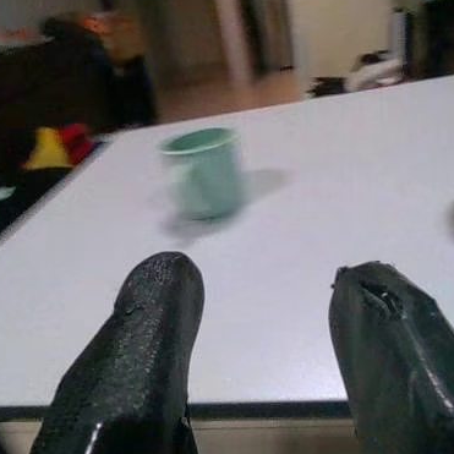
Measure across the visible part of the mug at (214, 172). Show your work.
Physical span ≈ 6.9 cm
Endpoints: (174, 181), (240, 168)
Span in the image = sqrt((240 - 174)^2 + (181 - 168)^2) = 67 px
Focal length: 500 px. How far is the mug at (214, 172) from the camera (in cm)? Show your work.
Depth = focal length * physical span / span in the image = 500 * 6.9 / 67 = 51.5 cm
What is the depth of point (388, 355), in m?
0.07
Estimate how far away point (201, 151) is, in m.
0.48
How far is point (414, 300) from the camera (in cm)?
7.2
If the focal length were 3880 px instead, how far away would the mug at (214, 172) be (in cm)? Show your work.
Depth = focal length * physical span / span in the image = 3880 * 6.9 / 67 = 399.6 cm
